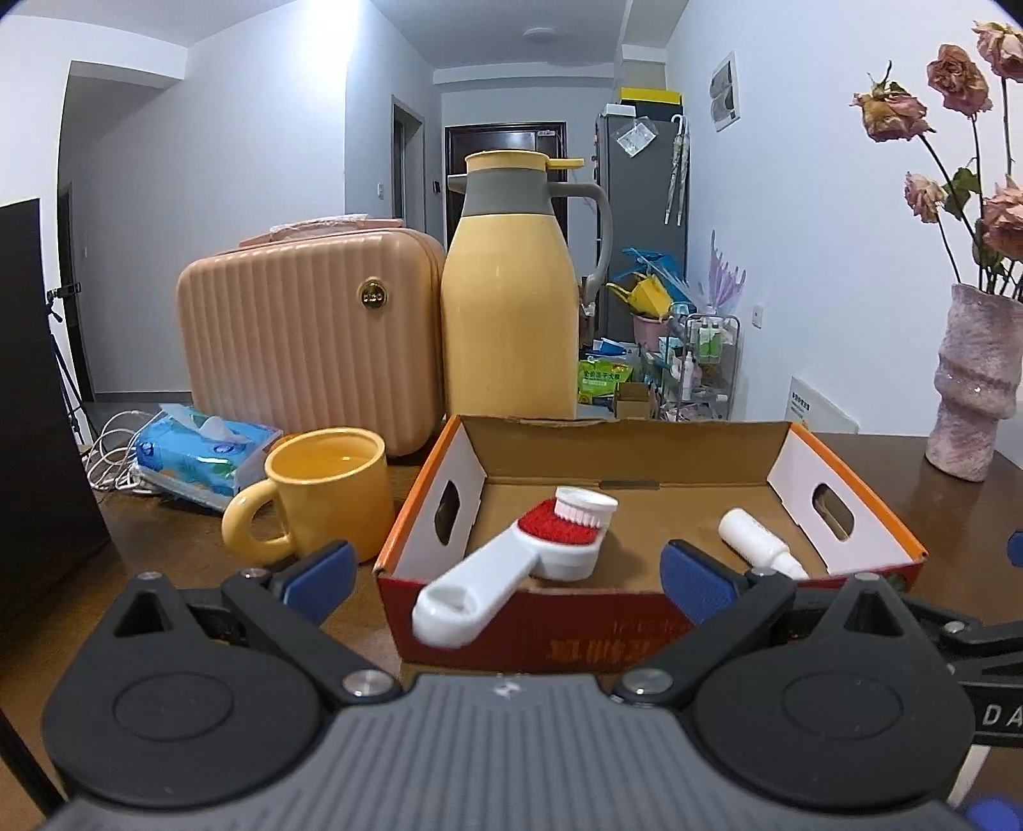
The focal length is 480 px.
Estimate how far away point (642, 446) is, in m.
0.428
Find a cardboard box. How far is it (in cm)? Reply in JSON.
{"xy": [633, 399], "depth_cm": 213.3}
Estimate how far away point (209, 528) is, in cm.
37.1
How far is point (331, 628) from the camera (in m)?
0.277
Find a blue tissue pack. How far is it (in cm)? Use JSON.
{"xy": [200, 468], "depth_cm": 36.9}
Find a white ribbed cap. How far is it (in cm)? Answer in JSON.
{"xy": [591, 509], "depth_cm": 29.1}
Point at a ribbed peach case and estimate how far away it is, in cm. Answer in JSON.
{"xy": [286, 347], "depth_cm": 44.6}
